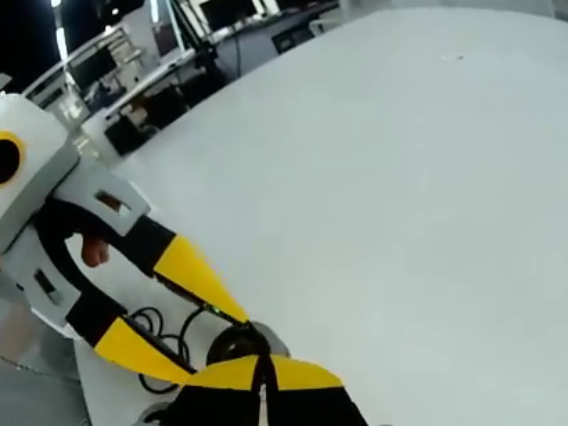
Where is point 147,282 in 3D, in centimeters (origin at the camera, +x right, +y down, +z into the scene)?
(-11.6, 6.1, 22.7)

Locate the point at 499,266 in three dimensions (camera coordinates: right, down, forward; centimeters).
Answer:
(12.1, 3.0, 13.0)

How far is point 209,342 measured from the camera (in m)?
0.17

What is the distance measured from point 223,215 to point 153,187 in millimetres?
167

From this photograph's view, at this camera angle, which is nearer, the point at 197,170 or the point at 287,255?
the point at 287,255

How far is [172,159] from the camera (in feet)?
1.35

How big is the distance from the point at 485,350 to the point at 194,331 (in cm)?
17.1

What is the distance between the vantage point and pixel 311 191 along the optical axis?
237mm

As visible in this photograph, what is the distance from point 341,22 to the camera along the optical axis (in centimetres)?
135.0

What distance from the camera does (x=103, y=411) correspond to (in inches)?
5.56

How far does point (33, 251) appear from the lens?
103mm

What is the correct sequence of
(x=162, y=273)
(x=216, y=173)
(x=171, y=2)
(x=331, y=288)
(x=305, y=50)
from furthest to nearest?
(x=305, y=50), (x=171, y=2), (x=216, y=173), (x=331, y=288), (x=162, y=273)

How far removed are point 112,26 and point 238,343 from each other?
5649 mm

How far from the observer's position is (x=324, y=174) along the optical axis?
0.25 metres

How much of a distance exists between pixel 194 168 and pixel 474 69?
0.40 metres

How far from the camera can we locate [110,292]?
0.24 meters

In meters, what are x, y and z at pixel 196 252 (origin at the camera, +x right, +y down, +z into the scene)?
(-0.038, 0.017, 0.123)

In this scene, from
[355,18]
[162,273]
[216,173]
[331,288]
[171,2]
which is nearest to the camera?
[162,273]

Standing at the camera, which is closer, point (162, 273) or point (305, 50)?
point (162, 273)

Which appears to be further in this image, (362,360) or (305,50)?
(305,50)

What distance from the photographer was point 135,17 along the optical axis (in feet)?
12.26

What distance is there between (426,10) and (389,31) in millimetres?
317

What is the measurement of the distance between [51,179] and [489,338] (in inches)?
9.08
